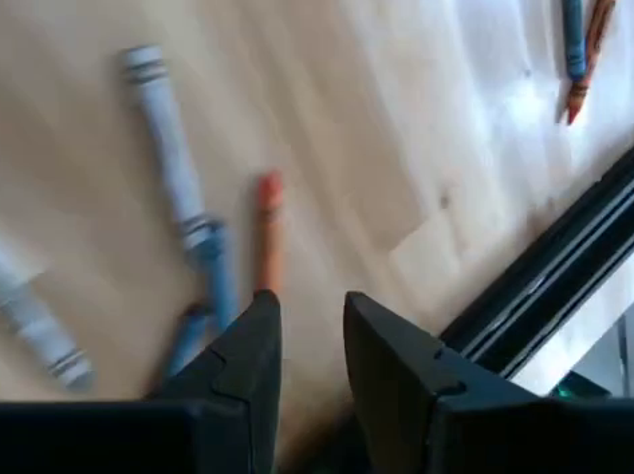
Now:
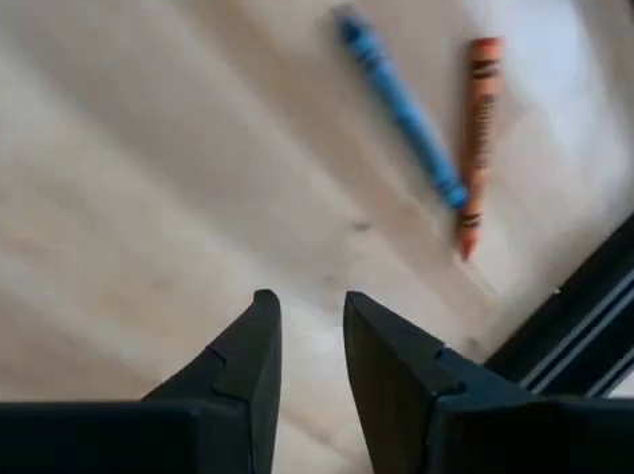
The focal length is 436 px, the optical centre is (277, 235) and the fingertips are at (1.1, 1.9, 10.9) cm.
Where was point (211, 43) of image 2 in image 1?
out of view
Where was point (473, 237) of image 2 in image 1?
[579, 106]
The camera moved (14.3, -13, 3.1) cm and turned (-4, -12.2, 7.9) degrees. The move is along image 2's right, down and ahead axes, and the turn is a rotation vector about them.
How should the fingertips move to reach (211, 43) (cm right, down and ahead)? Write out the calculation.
Match in image 1: out of view, so can't triangulate
Estimated depth ~ 13.2 cm
Right of the camera = (x - centre x) * depth / focal length = (211 - 277) * 13.2 / 436 = -2.0 cm
Down from the camera = (y - centre y) * depth / focal length = (43 - 235) * 13.2 / 436 = -5.8 cm
From the fingertips = (right, down, depth) - fingertips = (-2.0, -5.8, 13.2) - (1.1, 1.9, 10.9) = (-3.1, -7.7, 2.3) cm
Would the fingertips close on that exact spot? no
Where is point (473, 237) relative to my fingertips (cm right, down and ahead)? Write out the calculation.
Match in image 1: (579, 106)
Lens distortion: small
With the camera's turn undone = (579, 106) rotated by (4, 12.2, -7.9) degrees = (726, -15)
Parallax in x = 726 - 473 = 253 px
Pixels from centre = 726 - 277 = 449 px
Depth = (focal length * move right - pixels from centre * move ahead) / parallax = (436 * 14.3 - 449 * 3.1) / 253 = (6234.8 - 1391.9) / 253 = 4842.9 / 253 = 19.1 cm
Right of the camera = (x - centre x) * depth / focal length = (473 - 277) * 19.1 / 436 = 8.6 cm
Down from the camera = (y - centre y) * depth / focal length = (237 - 235) * 19.1 / 436 = 0.1 cm
From the fingertips = (right, down, depth) - fingertips = (8.6, 0.1, 19.1) - (1.1, 1.9, 10.9) = (7.5, -1.8, 8.2) cm
Would the fingertips close on that exact spot? no
